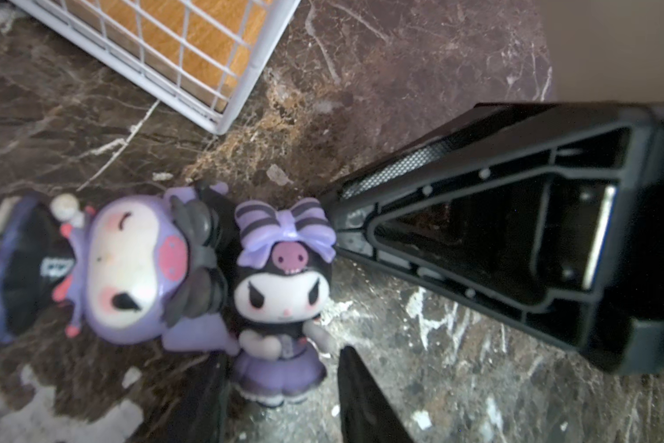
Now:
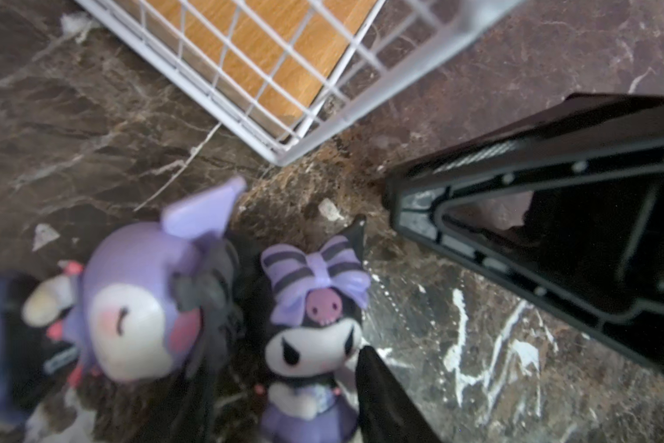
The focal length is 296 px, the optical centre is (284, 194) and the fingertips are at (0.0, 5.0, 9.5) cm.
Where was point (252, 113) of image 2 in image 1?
[183, 84]
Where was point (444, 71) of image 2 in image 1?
[382, 36]
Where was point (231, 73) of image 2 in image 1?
[159, 48]
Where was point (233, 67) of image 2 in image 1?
[160, 42]
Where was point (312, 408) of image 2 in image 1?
[276, 349]
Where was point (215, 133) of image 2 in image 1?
[154, 110]
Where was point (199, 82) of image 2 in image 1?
[130, 61]
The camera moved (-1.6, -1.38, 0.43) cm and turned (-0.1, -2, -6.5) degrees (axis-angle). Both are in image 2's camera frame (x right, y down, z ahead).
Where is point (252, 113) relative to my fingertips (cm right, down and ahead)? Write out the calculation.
Same point in image 1: (183, 84)
Lens distortion: small
Corrected for the turn = (183, 84) rotated by (0.1, 2, 6.5) degrees = (207, 75)
Parallax in x = 207 - 252 = -45 px
Pixels from centre = 207 - 284 = -77 px
Depth = (focal length * move right - pixels from centre * move ahead) / parallax = (296 * (-1.6) - (-77) * 0.43) / (-45) = (-473.6 - (-33.11)) / (-45) = -440.49 / (-45) = 9.8 cm
Right of the camera ≈ -1.1 cm
Down from the camera ≈ -2.5 cm
Offset = (right, down, depth) - fingertips = (-1.1, -2.5, 9.8) - (0.0, 5.0, 9.5) = (-1.1, -7.5, 0.3) cm
Between the fingers? no
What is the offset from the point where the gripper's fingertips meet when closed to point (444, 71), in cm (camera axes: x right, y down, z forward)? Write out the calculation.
Same point in image 1: (382, 36)
Lens distortion: small
Corrected for the turn = (382, 36) rotated by (0.1, 2, 6.5) degrees = (411, 46)
Parallax in x = 411 - 444 = -33 px
Pixels from centre = 411 - 284 = 127 px
Depth = (focal length * move right - pixels from centre * move ahead) / parallax = (296 * (-1.6) - 127 * 0.43) / (-33) = (-473.6 - 54.61) / (-33) = -528.21 / (-33) = 16.0 cm
Right of the camera ≈ 8.7 cm
Down from the camera ≈ -6.2 cm
Offset = (right, down, depth) - fingertips = (8.7, -6.2, 16.0) - (0.0, 5.0, 9.5) = (8.7, -11.2, 6.5) cm
Between the fingers? no
